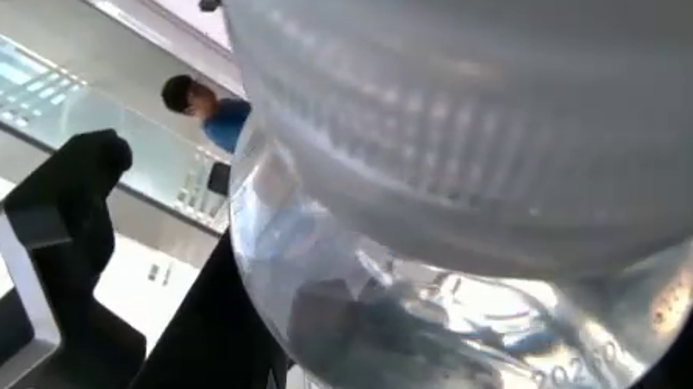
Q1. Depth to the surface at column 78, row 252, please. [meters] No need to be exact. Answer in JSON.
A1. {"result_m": 0.28}

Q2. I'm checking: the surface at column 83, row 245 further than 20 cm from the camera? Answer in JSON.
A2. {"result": true}

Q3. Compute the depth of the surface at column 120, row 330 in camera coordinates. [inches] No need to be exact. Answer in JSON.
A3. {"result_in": 13}

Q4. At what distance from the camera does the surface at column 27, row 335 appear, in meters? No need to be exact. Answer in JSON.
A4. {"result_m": 0.29}

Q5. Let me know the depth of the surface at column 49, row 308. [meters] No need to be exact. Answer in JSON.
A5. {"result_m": 0.28}

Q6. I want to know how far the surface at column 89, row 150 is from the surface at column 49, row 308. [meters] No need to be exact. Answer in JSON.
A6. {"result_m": 0.09}

